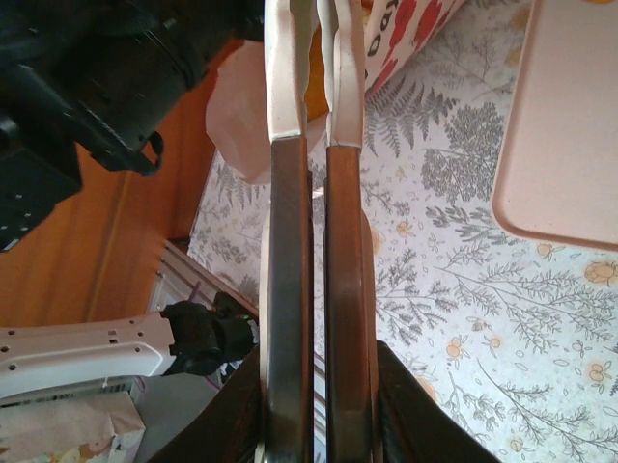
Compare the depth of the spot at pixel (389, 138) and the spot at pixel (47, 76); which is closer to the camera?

The spot at pixel (47, 76).

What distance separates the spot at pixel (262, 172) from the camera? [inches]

12.7 in.

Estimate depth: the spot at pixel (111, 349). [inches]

15.3 in.

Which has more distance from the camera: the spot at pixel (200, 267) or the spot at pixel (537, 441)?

The spot at pixel (200, 267).

